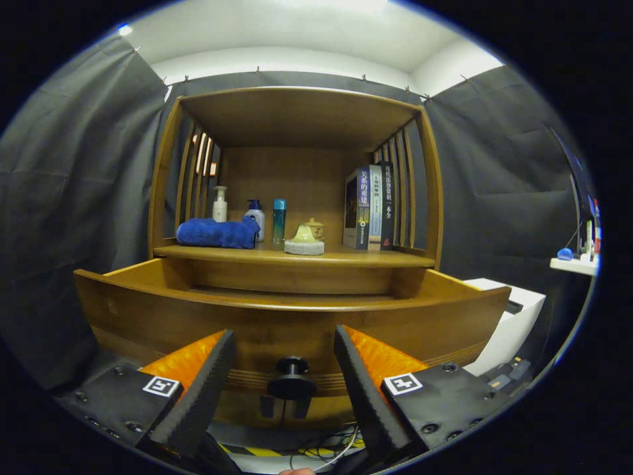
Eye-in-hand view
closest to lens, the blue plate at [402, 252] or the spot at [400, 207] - No blue plate in this image
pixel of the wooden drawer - [294, 313]
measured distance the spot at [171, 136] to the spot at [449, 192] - 135.9 cm
